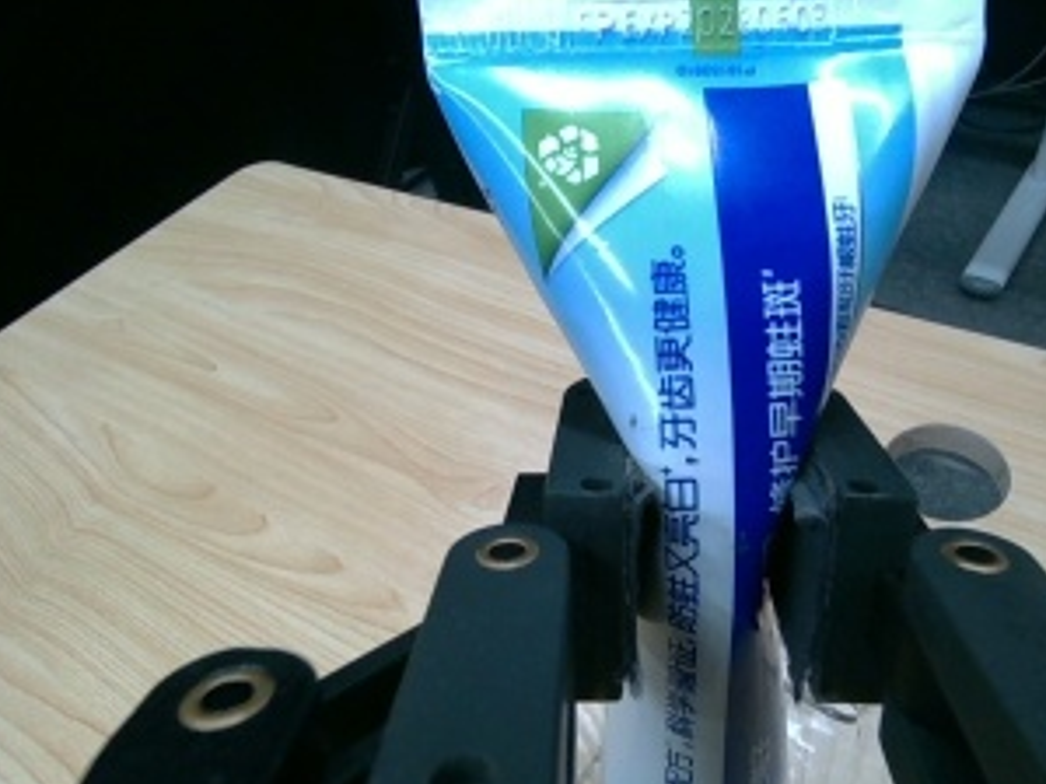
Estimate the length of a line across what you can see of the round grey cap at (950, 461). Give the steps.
Real span ≈ 4.4 cm
Edge pixels: (931, 425), (979, 515)
Span in pixels = √((979 - 931)² + (515 - 425)²) = 102 px
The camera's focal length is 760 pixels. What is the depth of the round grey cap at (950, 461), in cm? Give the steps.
Distance = focal length × real span / span in pixels = 760 × 4.4 / 102 = 32.8 cm
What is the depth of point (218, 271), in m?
0.493
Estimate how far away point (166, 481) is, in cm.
37.2
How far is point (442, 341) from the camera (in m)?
0.412
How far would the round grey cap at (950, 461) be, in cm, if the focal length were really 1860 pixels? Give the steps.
Distance = focal length × real span / span in pixels = 1860 × 4.4 / 102 = 80.2 cm
